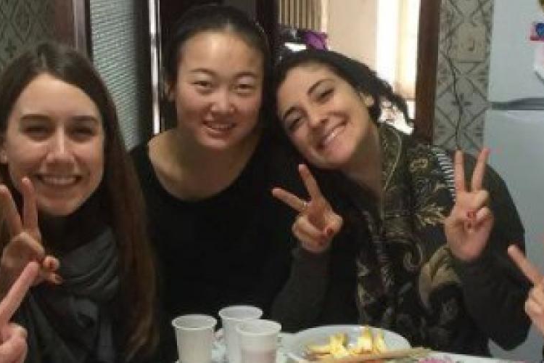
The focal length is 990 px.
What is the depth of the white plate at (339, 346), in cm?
159.1
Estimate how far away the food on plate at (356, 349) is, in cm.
152.1
